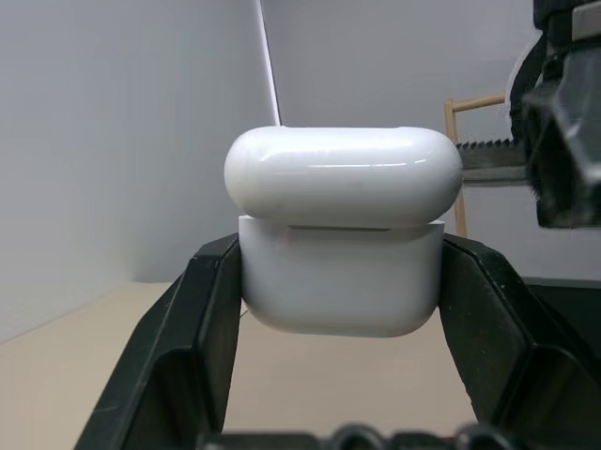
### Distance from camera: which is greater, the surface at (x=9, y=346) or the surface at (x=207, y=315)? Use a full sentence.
Between the surface at (x=9, y=346) and the surface at (x=207, y=315), the object deeper in the scene is the surface at (x=9, y=346).

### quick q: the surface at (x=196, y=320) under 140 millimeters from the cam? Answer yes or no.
yes

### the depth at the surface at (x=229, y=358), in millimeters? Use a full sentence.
The estimated depth of the surface at (x=229, y=358) from the camera is 76 millimeters.

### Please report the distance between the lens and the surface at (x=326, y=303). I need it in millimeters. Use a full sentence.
The estimated depth of the surface at (x=326, y=303) from the camera is 86 millimeters.

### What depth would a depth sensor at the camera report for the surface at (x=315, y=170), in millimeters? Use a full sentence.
From the viewpoint of this photo, the surface at (x=315, y=170) is 71 millimeters away.

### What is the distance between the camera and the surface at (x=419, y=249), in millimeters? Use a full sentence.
From where the picture was taken, the surface at (x=419, y=249) is about 81 millimeters away.

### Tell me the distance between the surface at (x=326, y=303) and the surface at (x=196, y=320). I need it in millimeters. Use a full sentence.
Measured point to point, the surface at (x=326, y=303) and the surface at (x=196, y=320) are 34 millimeters apart.

